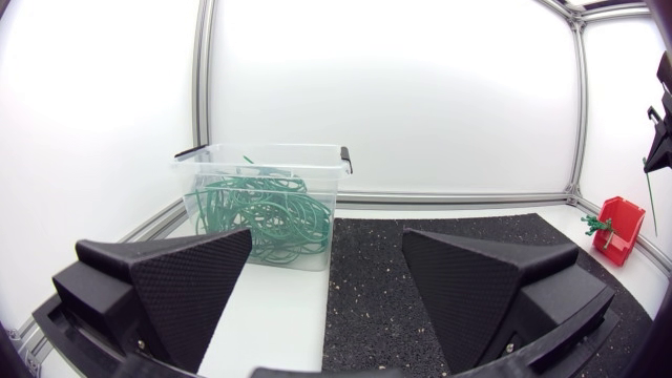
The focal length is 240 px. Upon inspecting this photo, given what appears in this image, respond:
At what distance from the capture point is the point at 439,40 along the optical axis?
1.718ft

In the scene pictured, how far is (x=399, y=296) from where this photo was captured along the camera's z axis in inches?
11.03

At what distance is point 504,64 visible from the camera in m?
0.518

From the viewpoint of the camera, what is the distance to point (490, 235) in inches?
16.27

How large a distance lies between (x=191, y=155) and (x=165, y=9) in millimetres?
366

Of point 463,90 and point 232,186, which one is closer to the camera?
point 232,186

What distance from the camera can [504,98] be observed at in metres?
0.546

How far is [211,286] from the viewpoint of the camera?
0.069 meters

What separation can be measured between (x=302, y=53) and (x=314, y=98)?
0.125 metres

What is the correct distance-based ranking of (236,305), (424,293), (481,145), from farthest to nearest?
1. (481,145)
2. (236,305)
3. (424,293)

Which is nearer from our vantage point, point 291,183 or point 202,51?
point 291,183

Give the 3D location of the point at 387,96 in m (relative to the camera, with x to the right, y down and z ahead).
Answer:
(0.158, -0.193, 0.576)

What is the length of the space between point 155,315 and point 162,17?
0.594 metres

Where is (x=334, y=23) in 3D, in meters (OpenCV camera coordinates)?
(0.021, -0.384, 0.534)

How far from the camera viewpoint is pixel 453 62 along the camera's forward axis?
0.537 m

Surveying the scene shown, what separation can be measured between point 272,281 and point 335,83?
47.5cm

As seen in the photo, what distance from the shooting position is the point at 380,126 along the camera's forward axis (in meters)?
0.597

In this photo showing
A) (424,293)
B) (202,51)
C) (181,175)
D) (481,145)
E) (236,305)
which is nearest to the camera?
(424,293)

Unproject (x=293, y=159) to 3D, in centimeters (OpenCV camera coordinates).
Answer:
(-6.5, -2.5, 47.0)

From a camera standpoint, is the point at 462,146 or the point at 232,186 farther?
the point at 462,146

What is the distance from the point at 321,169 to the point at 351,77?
0.373 meters

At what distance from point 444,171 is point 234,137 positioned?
1.961 ft

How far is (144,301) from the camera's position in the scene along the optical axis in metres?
0.038
